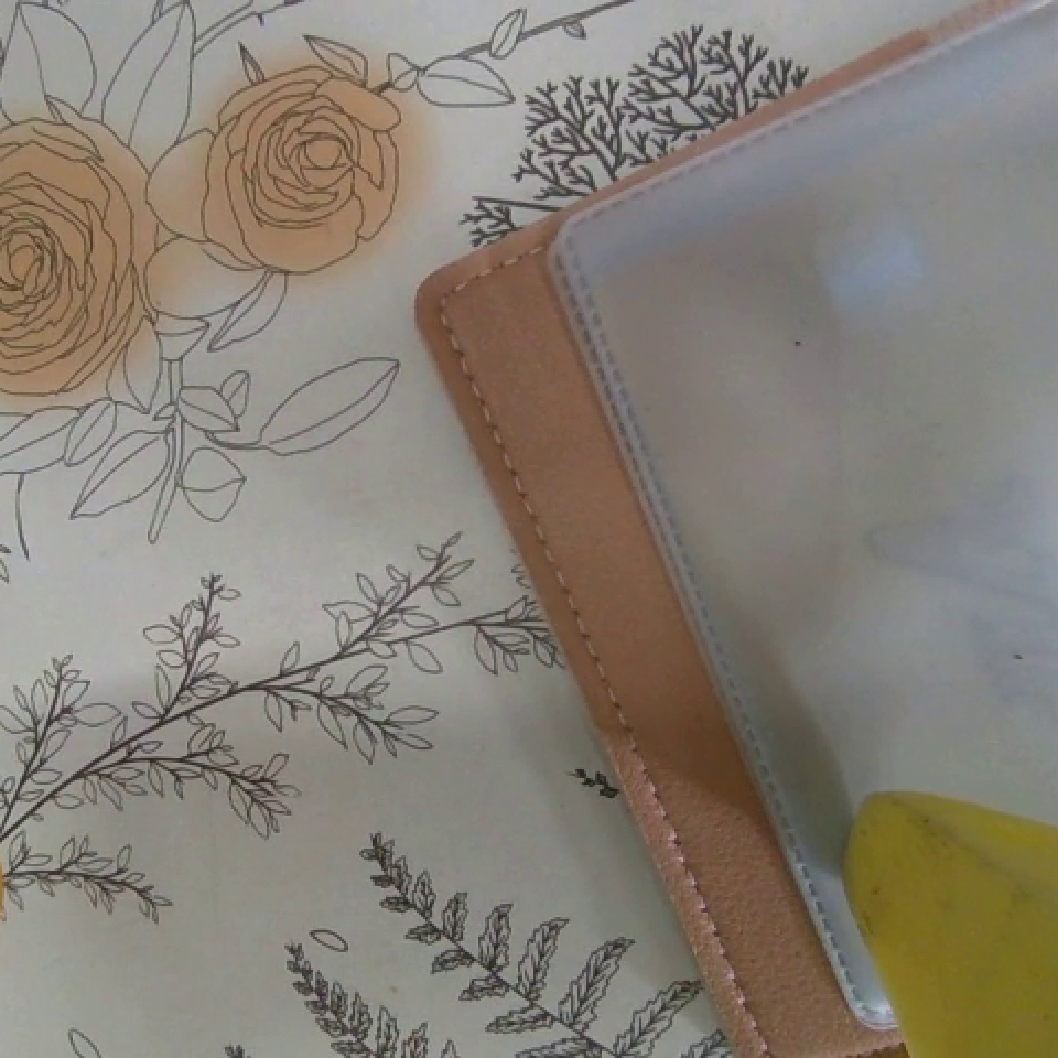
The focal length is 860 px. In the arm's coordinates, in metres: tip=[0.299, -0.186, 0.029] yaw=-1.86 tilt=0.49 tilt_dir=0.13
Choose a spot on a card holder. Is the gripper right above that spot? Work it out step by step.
Card holder: at (779, 386)
Going straight down, the gripper lands at: (448, 799)
Offset right in the image ≈ 0.039 m
Offset up in the image ≈ 0.050 m
Image right, in the arm's axes = (cos(yaw), sin(yaw)) = (cos(-1.86), sin(-1.86)) = (-0.285, -0.958)
Image up, in the arm's axes = (-sin(yaw), cos(yaw)) = (0.958, -0.285)
Move = offset right × image right + offset up × image up = 0.039 × (-0.285, -0.958) + 0.050 × (0.958, -0.285) = (0.037, -0.052) m
Goal = tip + move = (0.299, -0.186) + (0.037, -0.052) = (0.336, -0.238) m
Length of the move = √(0.037² + (-0.052)²) = 0.064 m
Lined up (within 0.02 m)? 0.064 ≥ 0.02, so no
